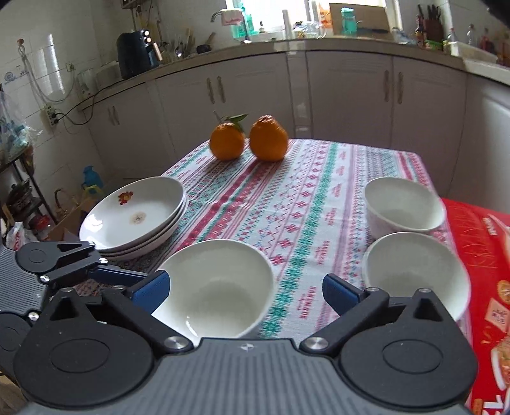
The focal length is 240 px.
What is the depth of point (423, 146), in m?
0.83
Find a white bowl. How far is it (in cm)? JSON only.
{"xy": [402, 262], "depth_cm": 19.8}
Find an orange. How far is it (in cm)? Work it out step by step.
Location: (268, 136)
Opposite edges: (249, 138), (288, 138)
Size in the image = 288 - 249 = 39 px
Physical size ~ 7.5 cm
Depth = focal length * physical size / size in the image = 240 * 7.5 / 39 = 46.2 cm
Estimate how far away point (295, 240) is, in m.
0.29
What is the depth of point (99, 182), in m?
1.50
